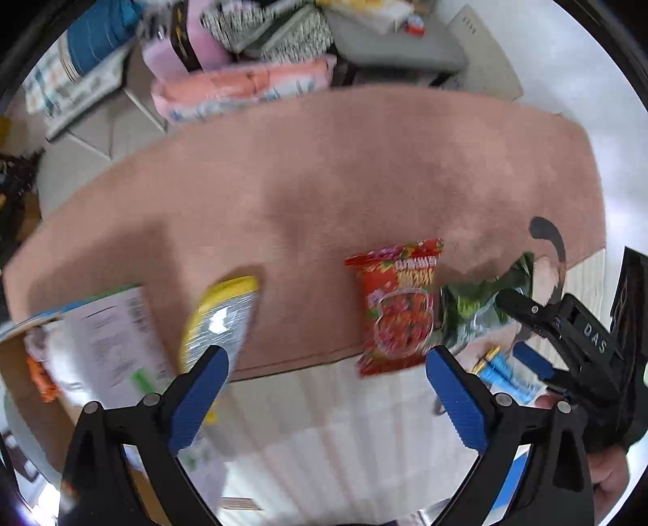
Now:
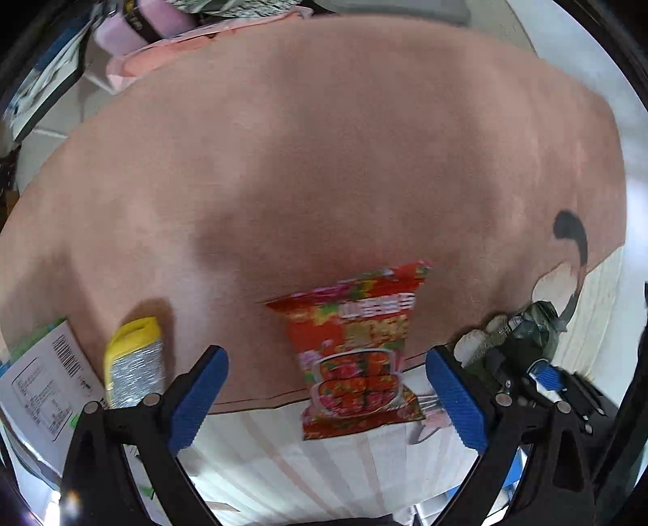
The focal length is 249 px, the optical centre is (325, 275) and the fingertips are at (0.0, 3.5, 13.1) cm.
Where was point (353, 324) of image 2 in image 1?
[403, 273]
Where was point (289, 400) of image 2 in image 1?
[345, 355]
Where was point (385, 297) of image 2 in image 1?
[419, 258]
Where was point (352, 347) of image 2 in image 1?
[402, 288]
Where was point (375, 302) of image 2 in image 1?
[414, 260]
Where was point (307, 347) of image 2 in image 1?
[374, 289]
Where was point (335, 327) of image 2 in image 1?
[393, 274]
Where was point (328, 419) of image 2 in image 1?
[381, 357]
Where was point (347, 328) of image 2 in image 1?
[399, 275]
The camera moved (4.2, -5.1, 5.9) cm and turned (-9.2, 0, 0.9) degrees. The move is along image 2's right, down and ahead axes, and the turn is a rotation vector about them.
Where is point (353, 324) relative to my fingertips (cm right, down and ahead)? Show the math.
Same point in image 1: (403, 273)
Lens distortion: small
Without the rotation = (403, 273) rotated by (9.2, 0, -0.9) degrees = (404, 231)
Parallax in y = 231 − 324 = -93 px
Pixels from centre = 231 − 275 = -44 px
Depth = (focal length × move down − pixels from centre × move ahead) / parallax = (249 × (-5.1) − (-44) × 5.9) / (-93) = (-1269.9 − (-259.6)) / (-93) = -1010.3 / (-93) = 10.9 cm
Right of the camera = (x − centre x) × depth / focal length = (353 − 325) × 10.9 / 249 = 1.2 cm
Down from the camera = (y − centre y) × depth / focal length = (324 − 275) × 10.9 / 249 = 2.1 cm
Offset = (right, down, depth) − fingertips = (1.2, 2.1, 10.9) − (0.0, 3.5, 13.1) = (1.2, -1.4, -2.2) cm
Is that point where the fingertips would close? maybe
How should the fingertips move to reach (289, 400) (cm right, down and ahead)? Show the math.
Same point in image 1: (345, 355)
Lens distortion: too large to triangulate
Estimated depth ≈ 14.9 cm
Right of the camera ≈ -2.4 cm
Down from the camera ≈ 8.3 cm
Offset = (right, down, depth) − fingertips = (-2.4, 8.3, 14.9) − (0.0, 3.5, 13.1) = (-2.4, 4.8, 1.8) cm
Is that point where the fingertips would close? no
